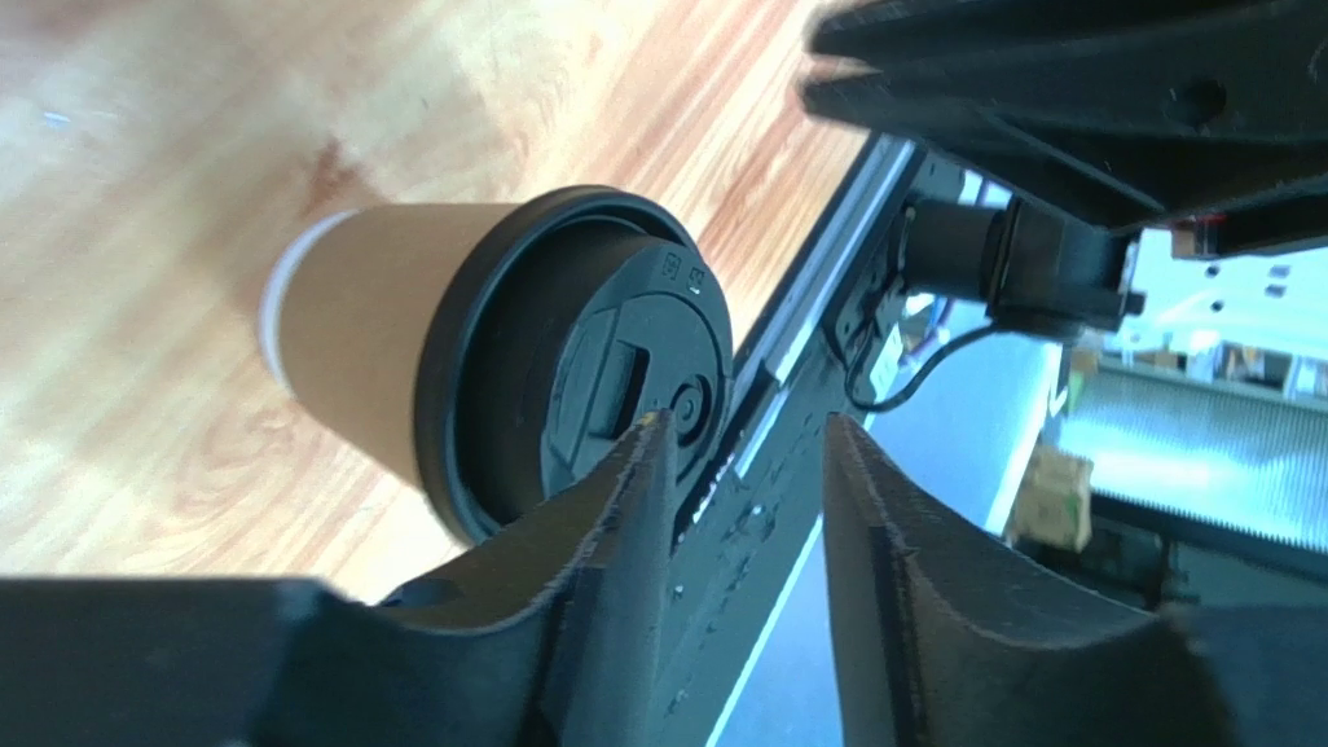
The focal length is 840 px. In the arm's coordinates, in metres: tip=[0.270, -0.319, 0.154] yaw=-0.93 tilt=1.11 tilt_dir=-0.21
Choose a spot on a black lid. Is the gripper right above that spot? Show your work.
Black lid: at (576, 342)
Spot straight below the gripper: (587, 392)
Error right in the picture ≈ -0.002 m
Error up in the picture ≈ 0.012 m
Picture right, in the arm's axes = (cos(yaw), sin(yaw)) = (cos(-0.93), sin(-0.93)) = (0.598, -0.802)
Picture up, in the arm's axes = (-sin(yaw), cos(yaw)) = (0.802, 0.598)
Move = error right · picture right + error up · picture up = -0.002 · (0.598, -0.802) + 0.012 · (0.802, 0.598) = (0.008, 0.009) m
Target = tip + move = (0.270, -0.319) + (0.008, 0.009) = (0.278, -0.310) m
Length of the move = √(0.008² + 0.009²) = 0.012 m
Lined up (within 0.02 m)? 0.012 < 0.02, so yes
